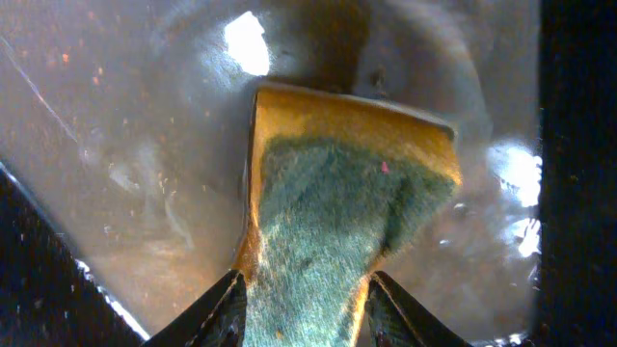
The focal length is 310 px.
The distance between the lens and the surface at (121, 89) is 9.0 cm.
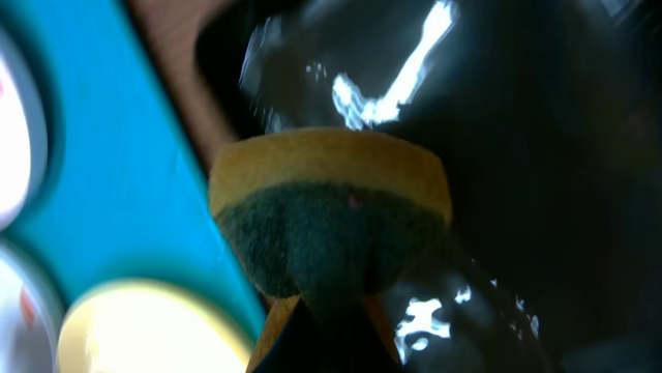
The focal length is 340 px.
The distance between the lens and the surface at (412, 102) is 17.4 cm.
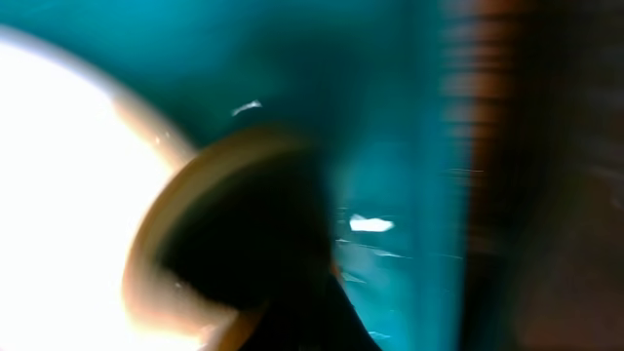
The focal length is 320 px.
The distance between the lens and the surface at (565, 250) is 11.7 cm.
